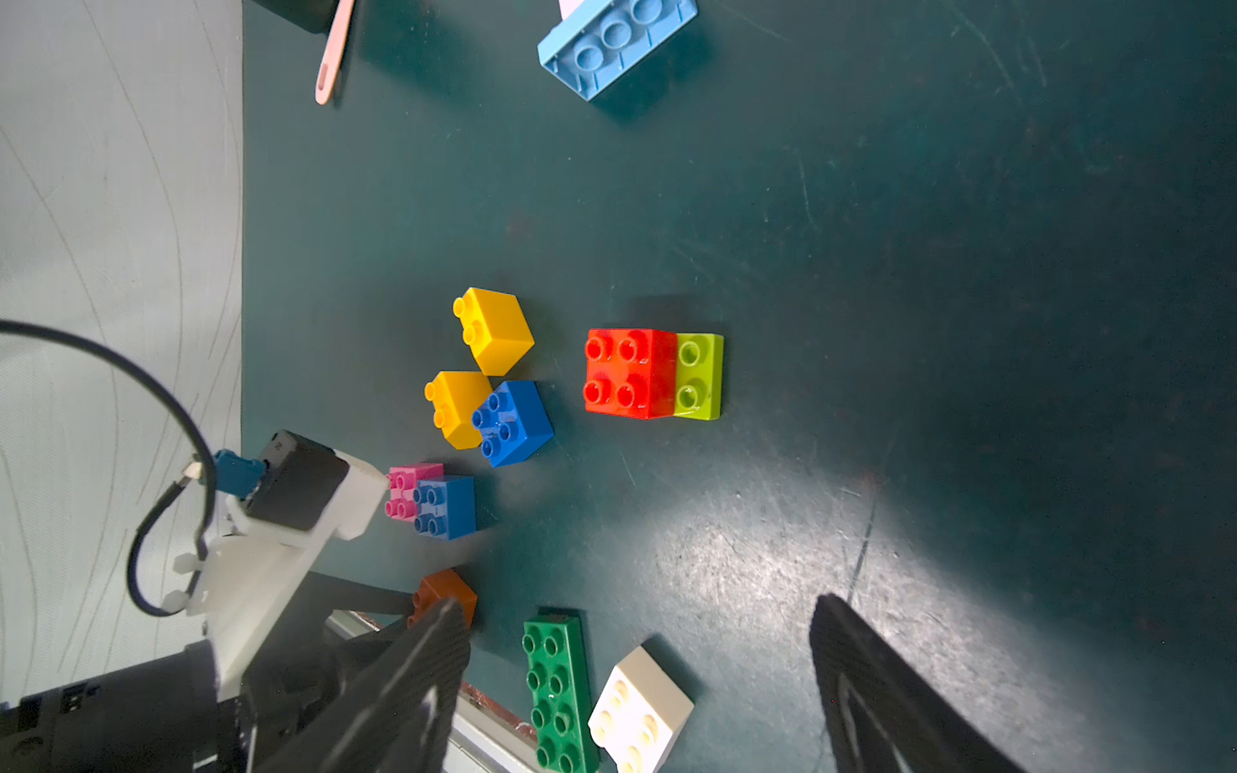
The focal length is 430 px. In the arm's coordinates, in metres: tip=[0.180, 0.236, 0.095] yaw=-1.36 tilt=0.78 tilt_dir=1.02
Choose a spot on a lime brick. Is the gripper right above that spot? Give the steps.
Lime brick: pixel (700, 375)
Where the gripper would land: (759, 533)
Gap right in the image ≈ -0.021 m
Gap up in the image ≈ 0.057 m
Image right, in the arm's axes = (cos(yaw), sin(yaw)) = (cos(-1.36), sin(-1.36)) = (0.209, -0.978)
Image up, in the arm's axes = (-sin(yaw), cos(yaw)) = (0.978, 0.209)
Move = gap right × image right + gap up × image up = -0.021 × (0.209, -0.978) + 0.057 × (0.978, 0.209) = (0.051, 0.032) m
Goal = tip + move = (0.180, 0.236) + (0.051, 0.032) = (0.231, 0.268) m
Distance to move = √(0.051² + 0.032²) = 0.060 m
Lined up (within 0.02 m)? 0.060 ≥ 0.02, so no
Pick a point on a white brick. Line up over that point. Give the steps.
White brick: pixel (642, 716)
Where the gripper would land: (759, 533)
Gap right in the image ≈ -0.043 m
Gap up in the image ≈ -0.072 m
Image right, in the arm's axes = (cos(yaw), sin(yaw)) = (cos(-1.36), sin(-1.36)) = (0.209, -0.978)
Image up, in the arm's axes = (-sin(yaw), cos(yaw)) = (0.978, 0.209)
Move = gap right × image right + gap up × image up = -0.043 × (0.209, -0.978) + (-0.072) × (0.978, 0.209) = (-0.079, 0.027) m
Goal = tip + move = (0.180, 0.236) + (-0.079, 0.027) = (0.101, 0.263) m
Distance to move = √((-0.079)² + 0.027²) = 0.083 m
Lined up already (within 0.02 m)? 0.083 ≥ 0.02, so no
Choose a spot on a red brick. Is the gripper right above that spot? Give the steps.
Red brick: pixel (629, 372)
Where the gripper would land: (759, 533)
Gap right in the image ≈ -0.045 m
Gap up in the image ≈ 0.058 m
Image right, in the arm's axes = (cos(yaw), sin(yaw)) = (cos(-1.36), sin(-1.36)) = (0.209, -0.978)
Image up, in the arm's axes = (-sin(yaw), cos(yaw)) = (0.978, 0.209)
Move = gap right × image right + gap up × image up = -0.045 × (0.209, -0.978) + 0.058 × (0.978, 0.209) = (0.047, 0.056) m
Goal = tip + move = (0.180, 0.236) + (0.047, 0.056) = (0.227, 0.292) m
Distance to move = √(0.047² + 0.056²) = 0.073 m
Lined up (within 0.02 m)? 0.073 ≥ 0.02, so no
